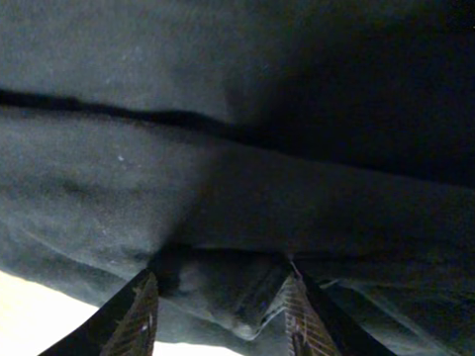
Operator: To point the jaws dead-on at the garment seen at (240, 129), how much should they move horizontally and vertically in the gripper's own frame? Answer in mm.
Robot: 6 mm right, 45 mm up.
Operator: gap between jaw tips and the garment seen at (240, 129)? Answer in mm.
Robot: 49 mm.
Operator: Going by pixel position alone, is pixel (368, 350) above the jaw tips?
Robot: No.
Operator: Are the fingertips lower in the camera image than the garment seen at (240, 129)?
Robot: Yes.
